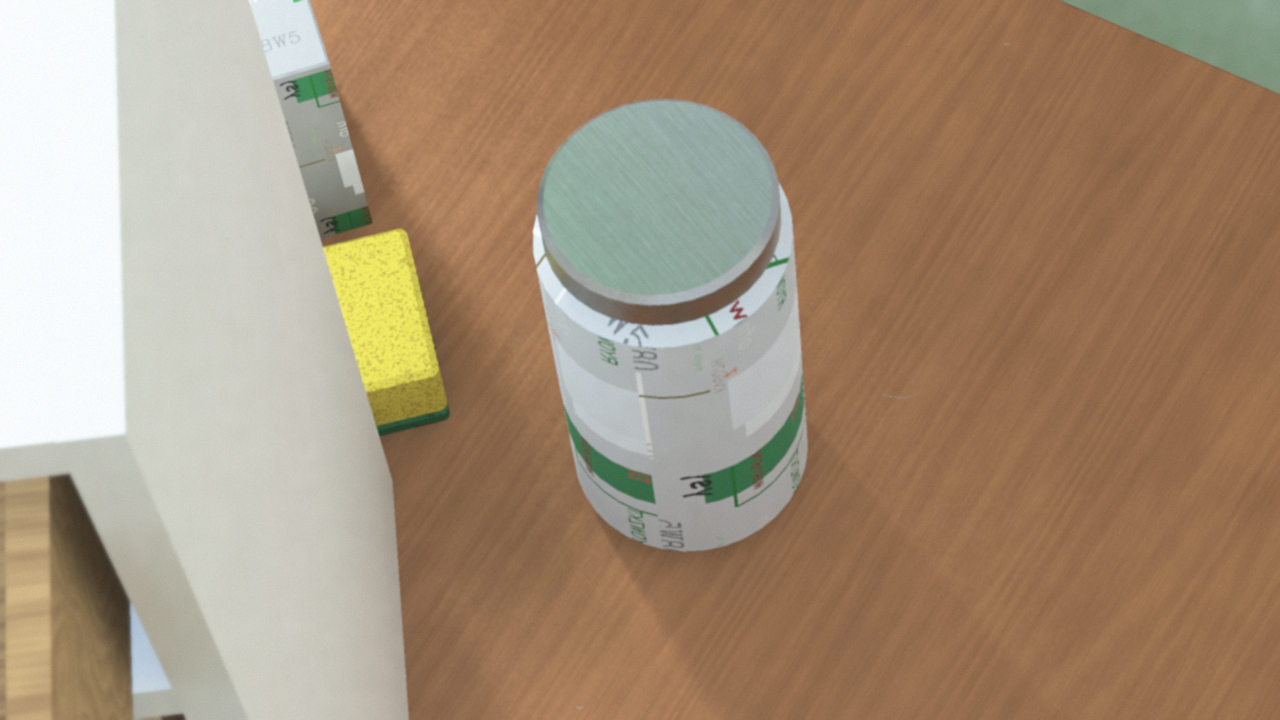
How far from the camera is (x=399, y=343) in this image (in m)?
1.06

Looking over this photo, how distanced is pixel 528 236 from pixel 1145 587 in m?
0.23

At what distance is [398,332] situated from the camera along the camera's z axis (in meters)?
1.06

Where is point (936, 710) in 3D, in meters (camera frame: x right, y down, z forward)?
(0.088, 0.104, 1.021)

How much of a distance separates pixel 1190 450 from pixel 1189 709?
0.285 feet

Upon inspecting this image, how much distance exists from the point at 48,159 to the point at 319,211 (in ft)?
1.58

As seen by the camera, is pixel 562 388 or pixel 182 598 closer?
pixel 182 598

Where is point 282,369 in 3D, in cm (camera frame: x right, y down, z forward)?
(-8.6, 0.2, 82.6)

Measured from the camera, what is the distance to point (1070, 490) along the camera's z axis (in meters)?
1.05

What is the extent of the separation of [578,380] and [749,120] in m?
0.18

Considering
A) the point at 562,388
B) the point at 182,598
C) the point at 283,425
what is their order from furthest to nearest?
the point at 562,388, the point at 283,425, the point at 182,598

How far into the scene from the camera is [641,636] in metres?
1.04

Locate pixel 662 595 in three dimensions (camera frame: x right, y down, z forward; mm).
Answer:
(7, 72, 1047)

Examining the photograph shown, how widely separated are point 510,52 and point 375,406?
0.15 meters

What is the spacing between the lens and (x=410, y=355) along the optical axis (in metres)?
1.06

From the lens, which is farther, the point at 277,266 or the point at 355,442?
the point at 355,442

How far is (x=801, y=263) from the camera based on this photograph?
43.35 inches

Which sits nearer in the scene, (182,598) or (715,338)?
(182,598)

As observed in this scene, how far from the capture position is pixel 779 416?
1004 mm

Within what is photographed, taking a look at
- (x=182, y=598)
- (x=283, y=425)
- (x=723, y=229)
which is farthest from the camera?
(x=723, y=229)

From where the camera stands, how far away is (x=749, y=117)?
3.708 feet

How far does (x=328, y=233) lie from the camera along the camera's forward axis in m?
1.12

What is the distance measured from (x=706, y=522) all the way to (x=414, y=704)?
0.10 metres
